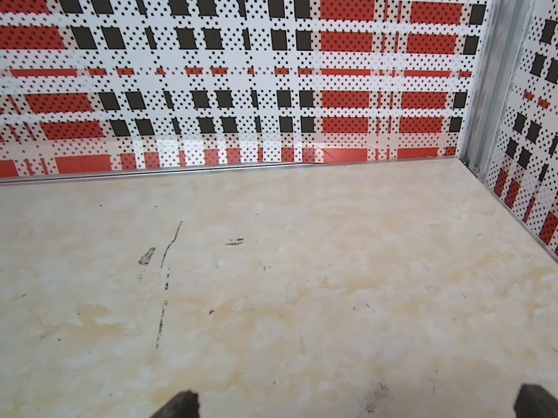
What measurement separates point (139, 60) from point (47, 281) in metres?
0.266

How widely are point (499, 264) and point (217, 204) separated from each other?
0.981 ft

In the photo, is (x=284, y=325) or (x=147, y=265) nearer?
(x=284, y=325)

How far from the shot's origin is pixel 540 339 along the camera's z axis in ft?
0.653

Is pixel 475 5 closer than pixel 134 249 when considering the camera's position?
No

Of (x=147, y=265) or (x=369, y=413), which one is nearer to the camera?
(x=369, y=413)

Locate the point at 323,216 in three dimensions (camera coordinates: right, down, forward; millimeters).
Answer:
(51, 8, 352)

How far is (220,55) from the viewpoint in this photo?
1.480 feet

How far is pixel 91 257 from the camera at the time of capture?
1.116 feet

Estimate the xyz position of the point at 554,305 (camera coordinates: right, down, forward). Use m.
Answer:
(0.223, 0.074, 0.219)

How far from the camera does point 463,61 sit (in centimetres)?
41.9

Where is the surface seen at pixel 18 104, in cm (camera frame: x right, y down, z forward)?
(-30.4, -11.6, 49.6)

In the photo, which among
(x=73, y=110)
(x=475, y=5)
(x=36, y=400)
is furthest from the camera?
(x=73, y=110)

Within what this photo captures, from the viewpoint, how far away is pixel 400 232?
0.317 m

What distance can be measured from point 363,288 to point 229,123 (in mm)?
322

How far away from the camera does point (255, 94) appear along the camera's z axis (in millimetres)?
474

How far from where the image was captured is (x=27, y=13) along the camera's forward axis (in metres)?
0.440

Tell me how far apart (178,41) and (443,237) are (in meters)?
0.380

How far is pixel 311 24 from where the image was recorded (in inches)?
16.54

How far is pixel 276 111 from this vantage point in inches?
19.04

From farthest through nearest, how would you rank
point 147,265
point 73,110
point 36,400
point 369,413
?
point 73,110 > point 147,265 > point 36,400 > point 369,413

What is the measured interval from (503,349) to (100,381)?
27.1 cm

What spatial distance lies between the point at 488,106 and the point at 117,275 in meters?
0.479
